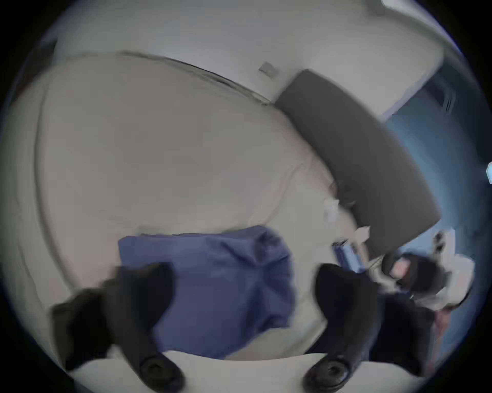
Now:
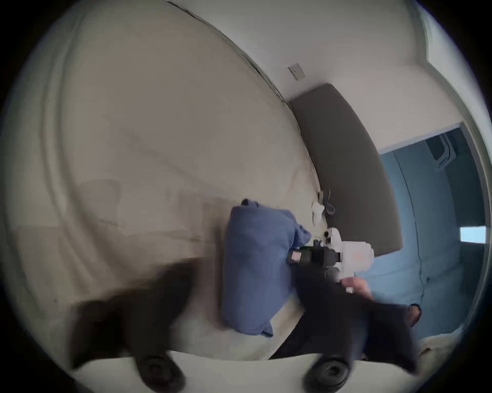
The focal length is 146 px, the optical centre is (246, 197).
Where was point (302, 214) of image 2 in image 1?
[308, 218]
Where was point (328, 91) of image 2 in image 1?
[308, 77]
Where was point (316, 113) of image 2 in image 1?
[305, 104]
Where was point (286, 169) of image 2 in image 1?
[271, 176]
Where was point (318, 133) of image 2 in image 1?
[314, 123]
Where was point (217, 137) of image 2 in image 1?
[162, 176]
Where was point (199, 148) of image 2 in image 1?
[141, 193]
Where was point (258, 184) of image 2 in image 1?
[219, 207]
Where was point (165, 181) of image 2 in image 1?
[111, 231]
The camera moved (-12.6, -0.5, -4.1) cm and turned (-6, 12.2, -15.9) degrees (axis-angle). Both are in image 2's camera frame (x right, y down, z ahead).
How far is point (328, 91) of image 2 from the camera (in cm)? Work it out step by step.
Same point in image 1: (308, 77)
Lens distortion: too large to triangulate
Depth ≈ 95.0 cm
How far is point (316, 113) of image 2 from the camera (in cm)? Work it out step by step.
Same point in image 1: (305, 104)
Lens distortion: too large to triangulate
Depth ≈ 101.1 cm
